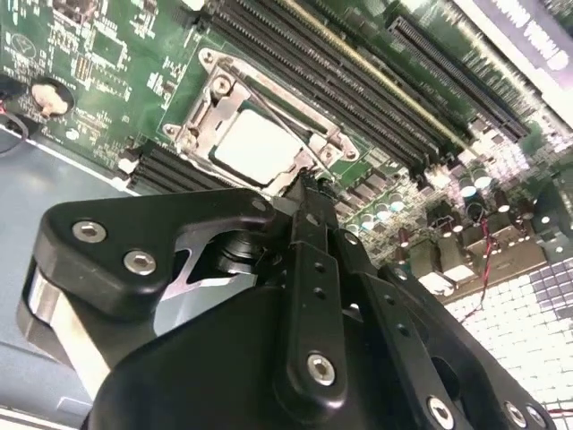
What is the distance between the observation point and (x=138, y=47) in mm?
178

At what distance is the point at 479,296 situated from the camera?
0.224 m

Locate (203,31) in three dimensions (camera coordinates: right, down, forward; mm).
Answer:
(-36, -80, 155)

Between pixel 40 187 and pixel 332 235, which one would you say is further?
pixel 40 187

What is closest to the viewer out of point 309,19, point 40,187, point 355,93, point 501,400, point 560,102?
point 501,400

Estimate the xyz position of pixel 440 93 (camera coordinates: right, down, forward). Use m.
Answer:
(0.076, -0.058, 0.172)

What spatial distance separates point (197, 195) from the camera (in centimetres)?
9.9

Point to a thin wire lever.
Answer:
(286, 126)

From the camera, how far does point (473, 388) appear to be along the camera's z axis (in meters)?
0.083

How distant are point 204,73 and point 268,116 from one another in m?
0.039

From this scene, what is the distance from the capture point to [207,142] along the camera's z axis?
0.208m

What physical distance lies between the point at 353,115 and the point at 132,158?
0.131 meters

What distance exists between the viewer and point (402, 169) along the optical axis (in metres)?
0.209

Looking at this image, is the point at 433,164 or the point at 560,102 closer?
the point at 560,102

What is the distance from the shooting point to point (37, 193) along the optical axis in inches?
8.45

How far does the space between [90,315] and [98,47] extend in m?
0.166

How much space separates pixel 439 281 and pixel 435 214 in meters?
0.047

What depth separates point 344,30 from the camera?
0.157 m
